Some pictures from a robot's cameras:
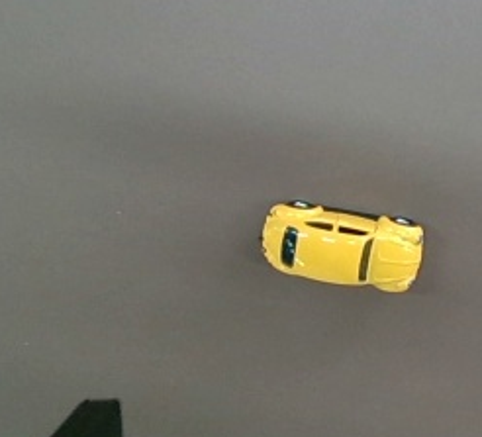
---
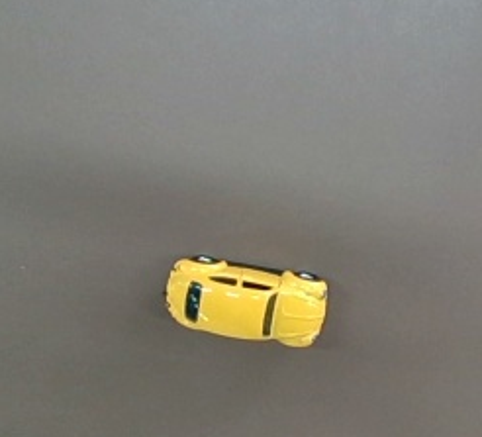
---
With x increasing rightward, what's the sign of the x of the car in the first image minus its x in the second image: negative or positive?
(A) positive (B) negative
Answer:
A
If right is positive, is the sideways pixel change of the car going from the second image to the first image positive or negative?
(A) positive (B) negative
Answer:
A
